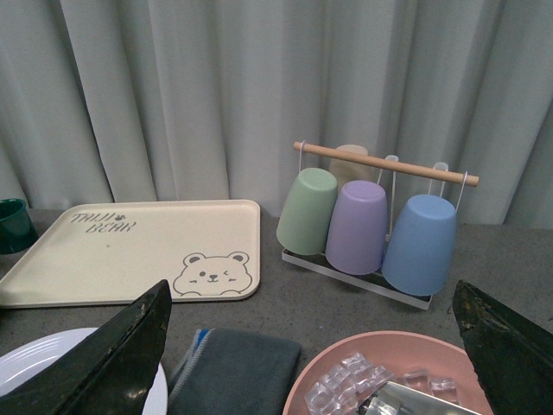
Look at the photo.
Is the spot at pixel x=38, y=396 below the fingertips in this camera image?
Yes

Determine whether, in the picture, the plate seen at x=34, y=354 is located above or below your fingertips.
Below

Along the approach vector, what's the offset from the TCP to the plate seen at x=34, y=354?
0.171 metres

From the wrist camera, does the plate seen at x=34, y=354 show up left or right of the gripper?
Left

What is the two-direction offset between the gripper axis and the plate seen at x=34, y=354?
Left 0.277 metres, down 0.257 metres

